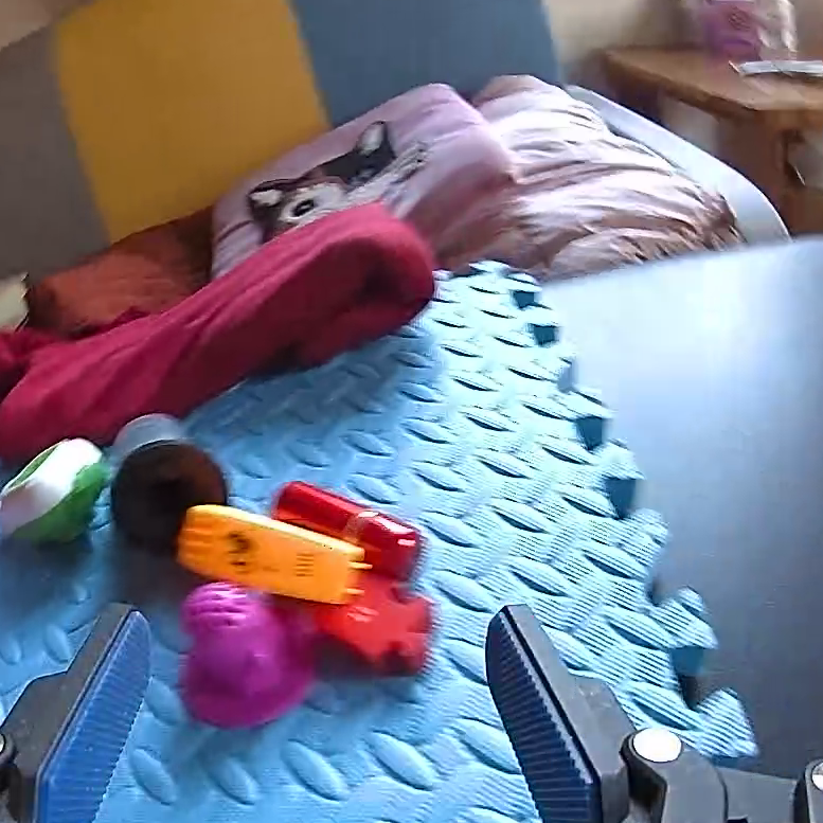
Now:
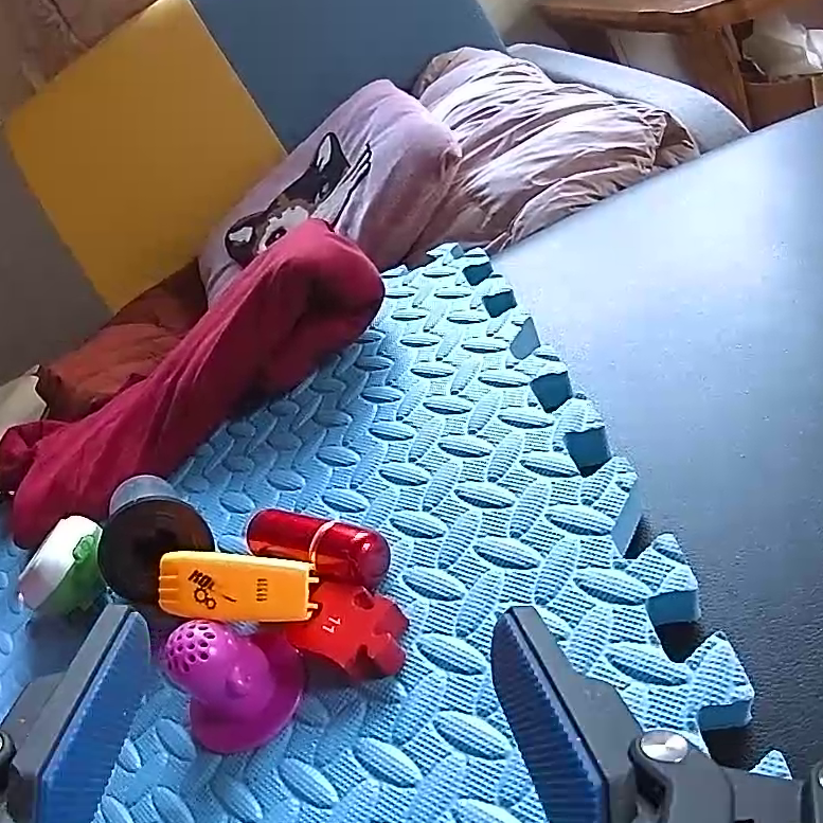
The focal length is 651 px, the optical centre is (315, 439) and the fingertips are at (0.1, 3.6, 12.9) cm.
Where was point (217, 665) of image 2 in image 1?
[240, 635]
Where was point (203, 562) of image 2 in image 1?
[243, 524]
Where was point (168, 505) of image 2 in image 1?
[191, 454]
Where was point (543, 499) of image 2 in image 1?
[578, 533]
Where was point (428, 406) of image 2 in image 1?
[468, 416]
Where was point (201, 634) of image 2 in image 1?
[231, 600]
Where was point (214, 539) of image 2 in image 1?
[231, 499]
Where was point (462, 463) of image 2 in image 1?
[499, 480]
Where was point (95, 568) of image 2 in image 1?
[92, 501]
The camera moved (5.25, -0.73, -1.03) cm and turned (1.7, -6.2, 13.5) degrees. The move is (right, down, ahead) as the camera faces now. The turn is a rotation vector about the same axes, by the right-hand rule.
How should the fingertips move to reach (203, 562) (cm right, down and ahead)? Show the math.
In image 1: (243, 524)
Lens distortion: small
Without the rotation = (243, 524) rotated by (-1.7, 6.2, -13.5) degrees = (337, 549)
Disparity in x = 337 - 203 = 134 px
Pixels from centre = 337 - 315 = 22 px
Depth = (focal length × move right - pixels from centre × move ahead) / disparity = (651 × 5.25 - 22 × (-1.03)) / 134 = (3417.75 - (-22.66)) / 134 = 3440.41 / 134 = 25.7 cm
Right of the camera ≈ -4.5 cm
Down from the camera ≈ 5.0 cm
From the fingertips = (right, down, depth) - fingertips = (-4.5, 5.0, 25.7) - (0.1, 3.6, 12.9) = (-4.6, 1.4, 12.8) cm
Between the fingers? no
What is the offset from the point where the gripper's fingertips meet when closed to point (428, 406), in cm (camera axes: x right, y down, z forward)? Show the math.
In image 1: (468, 416)
Lens distortion: small
Without the rotation = (468, 416) rotated by (-1.7, 6.2, -13.5) degrees = (536, 390)
Disparity in x = 536 - 428 = 108 px
Pixels from centre = 536 - 315 = 221 px
Depth = (focal length × move right - pixels from centre × move ahead) / disparity = (651 × 5.25 - 221 × (-1.03)) / 108 = (3417.75 - (-227.63)) / 108 = 3645.38 / 108 = 33.8 cm
Right of the camera = (x - centre x) × depth / focal length = (428 - 315) × 33.8 / 651 = 5.9 cm
Down from the camera = (y - centre y) × depth / focal length = (406 - 439) × 33.8 / 651 = -1.7 cm
From the fingertips = (right, down, depth) - fingertips = (5.9, -1.7, 33.8) - (0.1, 3.6, 12.9) = (5.8, -5.3, 20.9) cm
Between the fingers? no
